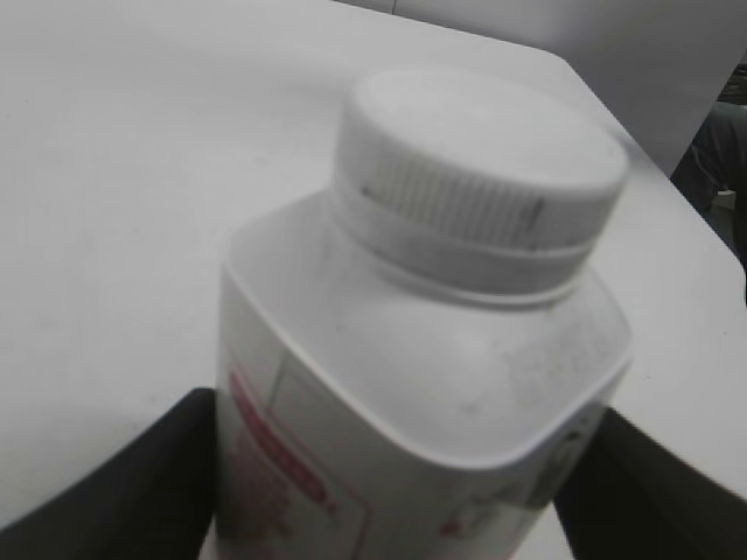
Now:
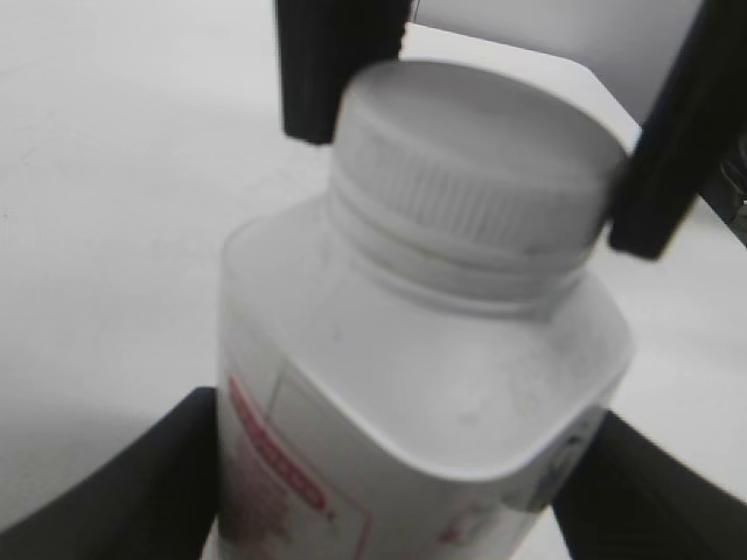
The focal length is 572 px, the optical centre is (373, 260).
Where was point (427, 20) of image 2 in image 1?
[405, 11]
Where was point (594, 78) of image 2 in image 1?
[568, 69]
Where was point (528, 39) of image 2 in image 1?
[503, 30]
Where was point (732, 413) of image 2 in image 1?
[699, 388]
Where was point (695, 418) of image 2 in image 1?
[662, 393]
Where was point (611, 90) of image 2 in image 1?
[585, 81]
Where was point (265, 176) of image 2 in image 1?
[240, 164]
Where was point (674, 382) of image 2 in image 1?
[642, 359]
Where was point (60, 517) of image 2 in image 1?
on the gripper
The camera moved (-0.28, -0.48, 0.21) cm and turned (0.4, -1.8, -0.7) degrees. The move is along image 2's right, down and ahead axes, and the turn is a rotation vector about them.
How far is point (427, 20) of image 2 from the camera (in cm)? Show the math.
Same point in image 1: (405, 11)
Lens distortion: small
Without the rotation = (405, 11) rotated by (-0.4, 1.8, 0.7) degrees = (426, 16)
Disparity in y = 16 - 20 = -4 px, too small to triangulate
Depth ≈ 64.0 cm
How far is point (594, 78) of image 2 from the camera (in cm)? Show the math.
Same point in image 1: (568, 69)
Lens distortion: small
Without the rotation = (568, 69) rotated by (-0.4, 1.8, 0.7) degrees = (590, 74)
Disparity in x = 590 - 594 = -4 px, too small to triangulate
Depth ≈ 59.4 cm
